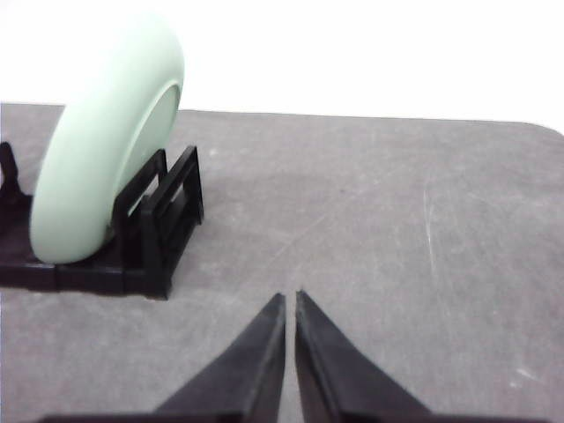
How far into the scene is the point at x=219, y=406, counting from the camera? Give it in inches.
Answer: 2.7 inches
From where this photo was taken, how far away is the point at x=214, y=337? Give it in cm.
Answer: 27.3 centimeters
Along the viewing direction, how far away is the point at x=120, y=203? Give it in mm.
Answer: 263 millimeters
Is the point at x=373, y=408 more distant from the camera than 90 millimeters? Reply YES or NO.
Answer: NO
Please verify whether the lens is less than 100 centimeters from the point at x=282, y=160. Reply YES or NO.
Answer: YES
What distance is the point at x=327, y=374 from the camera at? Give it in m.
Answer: 0.078 meters
